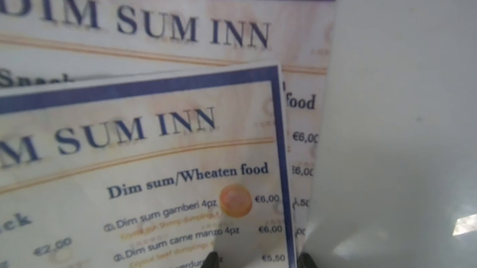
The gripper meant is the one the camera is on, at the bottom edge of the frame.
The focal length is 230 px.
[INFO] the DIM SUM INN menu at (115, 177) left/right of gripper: left
